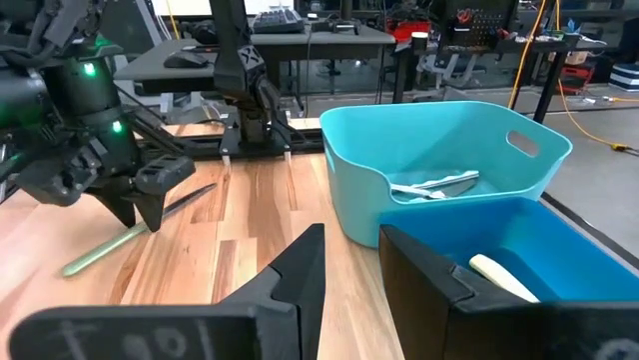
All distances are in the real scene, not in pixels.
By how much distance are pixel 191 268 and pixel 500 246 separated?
14.01 inches

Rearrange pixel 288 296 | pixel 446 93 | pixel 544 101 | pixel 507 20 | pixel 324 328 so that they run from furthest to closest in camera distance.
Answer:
pixel 446 93
pixel 544 101
pixel 507 20
pixel 324 328
pixel 288 296

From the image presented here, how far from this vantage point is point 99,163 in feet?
1.038

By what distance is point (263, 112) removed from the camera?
55.4cm

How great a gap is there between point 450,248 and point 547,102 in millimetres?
3055

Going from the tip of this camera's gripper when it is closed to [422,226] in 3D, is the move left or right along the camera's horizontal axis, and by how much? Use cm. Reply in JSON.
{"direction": "right", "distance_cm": 9.4}

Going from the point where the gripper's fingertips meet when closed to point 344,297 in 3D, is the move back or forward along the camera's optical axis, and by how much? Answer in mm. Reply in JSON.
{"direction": "forward", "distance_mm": 217}

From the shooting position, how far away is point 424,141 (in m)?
0.503

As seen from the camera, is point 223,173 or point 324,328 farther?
point 223,173

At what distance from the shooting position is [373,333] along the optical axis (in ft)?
0.961

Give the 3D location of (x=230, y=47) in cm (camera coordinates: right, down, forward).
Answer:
(-14.1, -19.4, 47.5)

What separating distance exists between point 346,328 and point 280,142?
1.208 feet

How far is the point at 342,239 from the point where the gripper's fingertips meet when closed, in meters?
0.299

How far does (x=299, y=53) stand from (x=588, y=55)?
4.057 m

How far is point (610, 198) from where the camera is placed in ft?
6.513

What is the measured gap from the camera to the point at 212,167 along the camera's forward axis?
55.3 cm

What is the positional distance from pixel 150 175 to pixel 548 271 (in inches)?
16.70

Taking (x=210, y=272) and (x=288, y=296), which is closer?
(x=288, y=296)

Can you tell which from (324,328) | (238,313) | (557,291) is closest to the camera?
(238,313)

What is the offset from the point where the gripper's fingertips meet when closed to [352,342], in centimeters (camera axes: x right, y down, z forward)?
(1.3, 12.5, 17.6)

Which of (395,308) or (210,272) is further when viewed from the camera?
(210,272)

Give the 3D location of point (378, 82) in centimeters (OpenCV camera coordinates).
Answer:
(55.0, -100.4, 336.4)

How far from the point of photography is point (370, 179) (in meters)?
0.317

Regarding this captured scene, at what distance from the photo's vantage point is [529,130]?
420 mm

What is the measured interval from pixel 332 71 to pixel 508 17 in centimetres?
181.8

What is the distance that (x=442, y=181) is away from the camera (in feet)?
1.612

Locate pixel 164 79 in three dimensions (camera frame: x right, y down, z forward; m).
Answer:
(-0.436, -0.269, 0.869)
